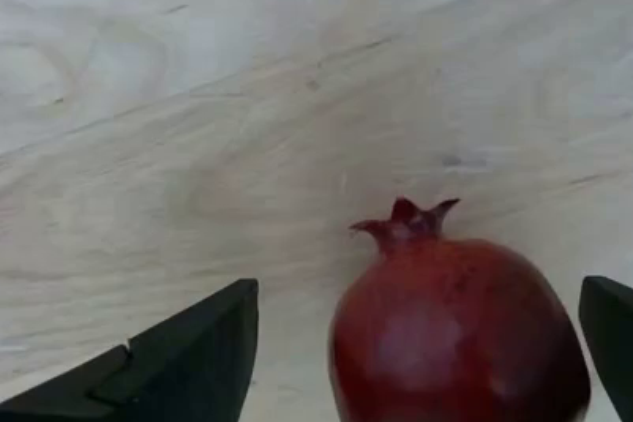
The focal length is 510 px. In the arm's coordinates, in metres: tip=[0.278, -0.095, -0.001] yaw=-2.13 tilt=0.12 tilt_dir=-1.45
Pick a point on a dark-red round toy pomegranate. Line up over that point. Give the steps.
Dark-red round toy pomegranate: pixel (463, 384)
Going straight down, the gripper lands at: (417, 295)
Error right in the image ~ 0.002 m
Error up in the image ~ -0.002 m
Image right, in the arm's axes = (cos(yaw), sin(yaw)) = (cos(-2.13), sin(-2.13)) = (-0.531, -0.848)
Image up, in the arm's axes = (-sin(yaw), cos(yaw)) = (0.848, -0.531)
Move = error right * image right + error up * image up = 0.002 * (-0.531, -0.848) + (-0.002) * (0.848, -0.531) = (-0.003, -0.001) m
Target = tip + move = (0.278, -0.095) + (-0.003, -0.001) = (0.275, -0.096) m
Length of the move = sqrt((-0.003)**2 + (-0.001)**2) = 0.003 m
Lined up before the move (within 0.02 m)? 0.003 < 0.02, so yes
